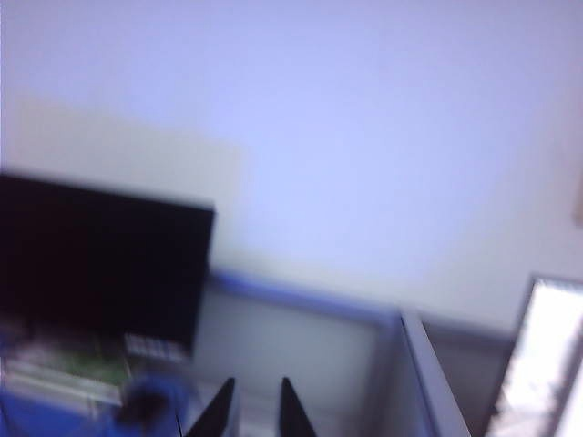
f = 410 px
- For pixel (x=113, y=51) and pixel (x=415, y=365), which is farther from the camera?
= pixel (x=113, y=51)
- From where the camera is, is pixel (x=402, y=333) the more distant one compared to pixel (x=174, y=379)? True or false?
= false
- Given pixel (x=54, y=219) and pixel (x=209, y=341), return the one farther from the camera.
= pixel (x=209, y=341)
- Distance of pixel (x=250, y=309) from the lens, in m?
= 0.915
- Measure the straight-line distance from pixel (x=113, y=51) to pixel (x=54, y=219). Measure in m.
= 0.358
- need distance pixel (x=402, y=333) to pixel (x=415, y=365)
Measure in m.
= 0.213
